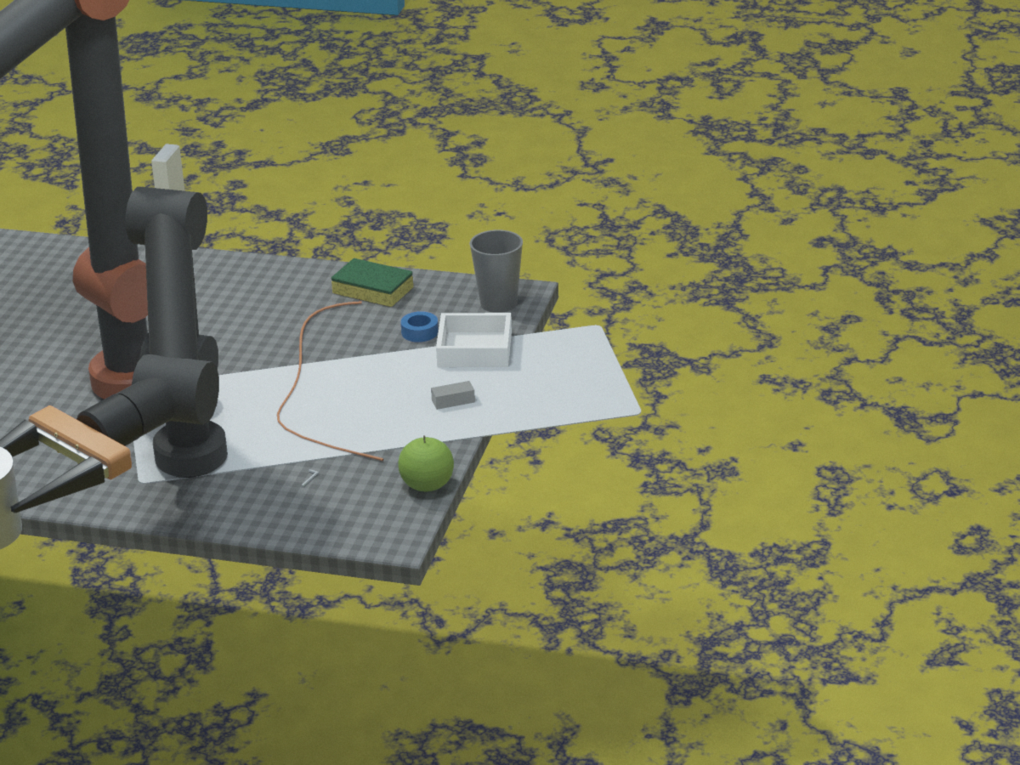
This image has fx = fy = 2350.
Please tell me the depth of the point at (508, 240) as seen from the camera. No need to be exact.
It's 326 cm away.

Please tell me the depth of the point at (139, 347) as seen from the camera. No need to be exact.
Approximately 308 cm.

What is the depth value of the block near (453, 394)? No need to be exact.
Around 305 cm.

Distance of the sponge near (372, 282) from the lens? No need to be exact.
The camera is 329 cm from the sponge near (372, 282).

Give me the depth of the cup near (497, 269). No need to be exact.
The cup near (497, 269) sits about 322 cm away.

